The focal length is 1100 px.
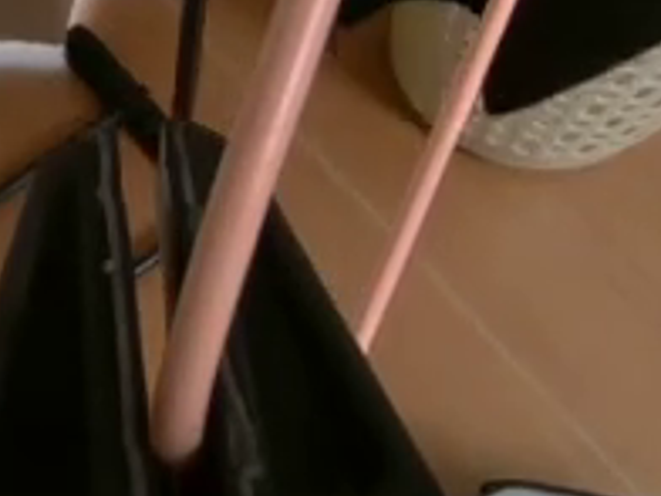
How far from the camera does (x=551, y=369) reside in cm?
122.4

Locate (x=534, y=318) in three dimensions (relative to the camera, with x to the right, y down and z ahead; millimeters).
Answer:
(200, 72, 1241)

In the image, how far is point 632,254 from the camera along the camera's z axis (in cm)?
128.9

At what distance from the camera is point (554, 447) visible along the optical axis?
1194 mm

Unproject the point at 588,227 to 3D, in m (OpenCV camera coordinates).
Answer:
(0.263, -0.023, 1.291)

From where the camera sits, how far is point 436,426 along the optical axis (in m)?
1.178

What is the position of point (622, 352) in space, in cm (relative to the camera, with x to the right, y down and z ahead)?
(28.5, 10.6, 124.6)

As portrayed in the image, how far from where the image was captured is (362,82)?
4.303 feet

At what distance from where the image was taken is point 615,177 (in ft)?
4.329

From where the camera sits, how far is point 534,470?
1181mm

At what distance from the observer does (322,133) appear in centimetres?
127.6

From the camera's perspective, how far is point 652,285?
4.199 ft
